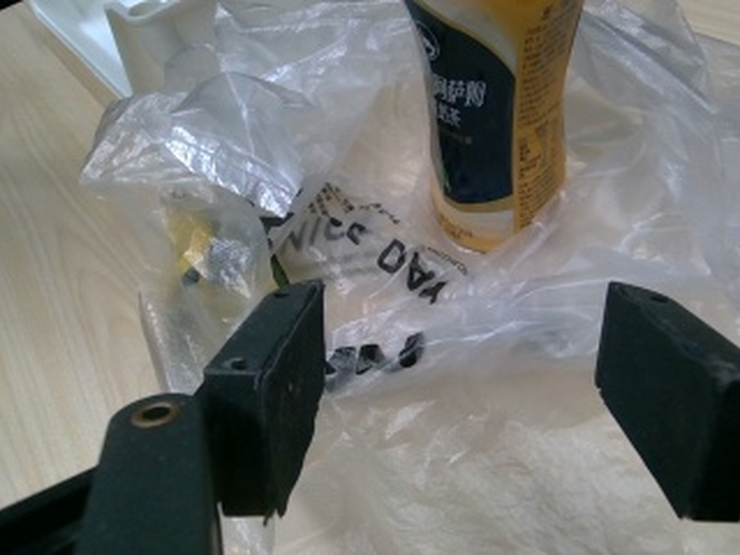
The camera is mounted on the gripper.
**Question:** Distance of the dark label @ [484, 128] from the lens?
**Answer:** about 17.1 cm

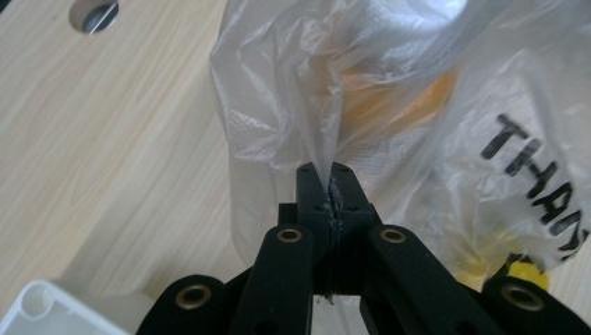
**Question:** Distance of the surface at [162, 275] from the lens?
**Answer:** about 23.0 cm

